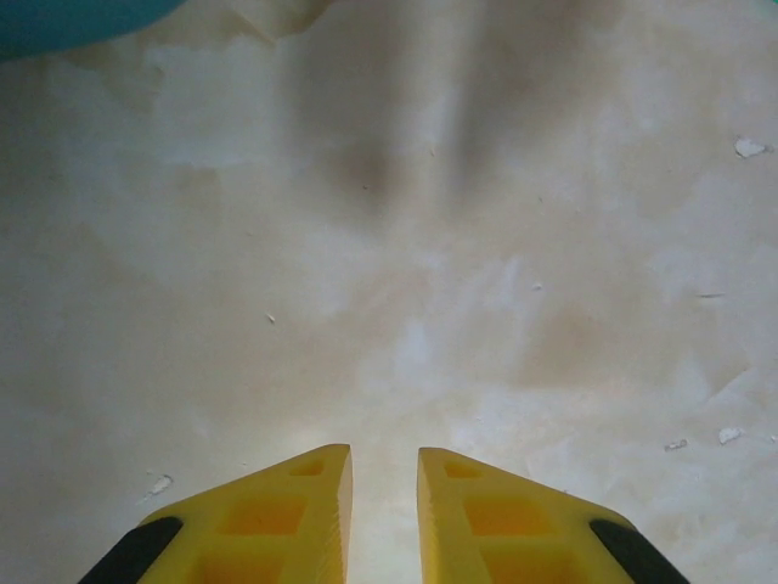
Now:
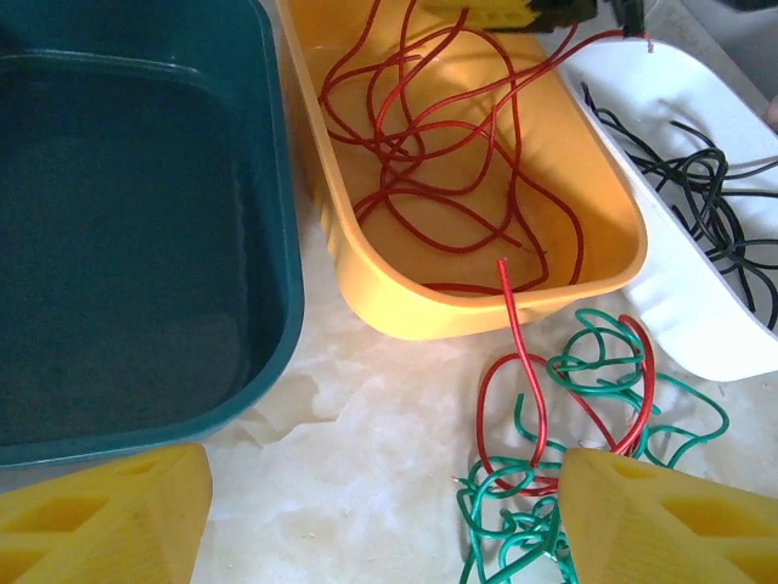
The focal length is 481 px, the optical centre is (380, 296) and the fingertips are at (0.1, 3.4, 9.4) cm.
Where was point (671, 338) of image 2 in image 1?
out of view
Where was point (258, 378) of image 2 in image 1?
out of view
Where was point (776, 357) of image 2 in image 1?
out of view
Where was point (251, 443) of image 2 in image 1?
[253, 38]
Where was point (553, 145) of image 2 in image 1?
out of view
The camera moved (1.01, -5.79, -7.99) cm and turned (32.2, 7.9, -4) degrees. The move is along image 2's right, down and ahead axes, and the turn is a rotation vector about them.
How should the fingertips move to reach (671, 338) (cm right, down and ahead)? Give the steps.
In image 1: out of view, so can't triangulate
Depth ≈ 28.2 cm
Right of the camera ≈ 17.3 cm
Down from the camera ≈ 2.5 cm
From the fingertips = (right, down, depth) - fingertips = (17.3, 2.5, 28.2) - (0.1, 3.4, 9.4) = (17.2, -0.9, 18.8) cm
Is that point where the fingertips would close? no
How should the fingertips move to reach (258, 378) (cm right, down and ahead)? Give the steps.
In image 1: out of view, so can't triangulate
Depth ≈ 15.0 cm
Right of the camera = (x - centre x) * depth / focal length = (258 - 380) * 15.0 / 481 = -3.8 cm
Down from the camera = (y - centre y) * depth / focal length = (378 - 296) * 15.0 / 481 = 2.6 cm
From the fingertips = (right, down, depth) - fingertips = (-3.8, 2.6, 15.0) - (0.1, 3.4, 9.4) = (-3.9, -0.8, 5.6) cm
Is that point where the fingertips would close? no
